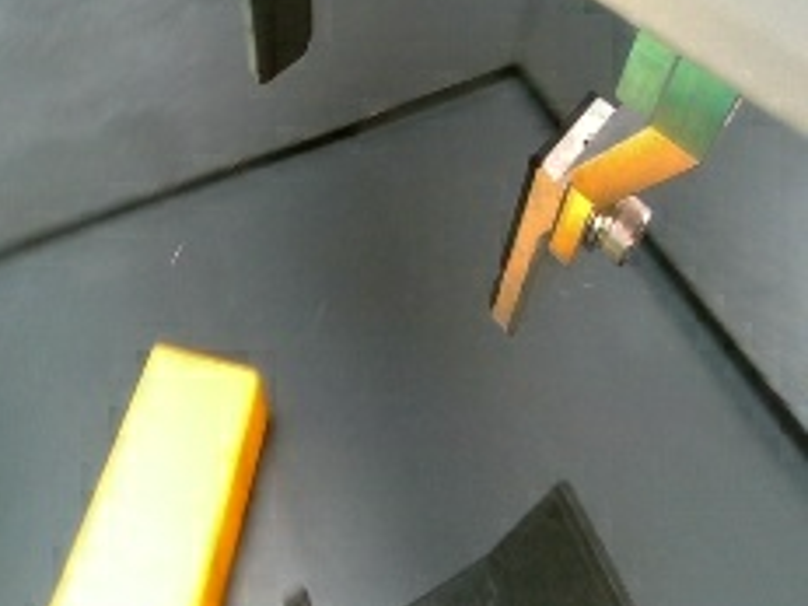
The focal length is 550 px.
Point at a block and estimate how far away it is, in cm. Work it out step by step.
Position in the image: (159, 537)
Edge pixels: (84, 522), (228, 576)
Size in pixels = sqrt((228 - 84)**2 + (576 - 522)**2) = 154 px
Actual size ~ 5.5 cm
Distance = focal length * actual size / size in pixels = 550 * 5.5 / 154 = 19.6 cm
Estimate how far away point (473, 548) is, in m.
0.23
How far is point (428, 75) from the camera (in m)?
0.35
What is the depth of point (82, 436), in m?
0.25
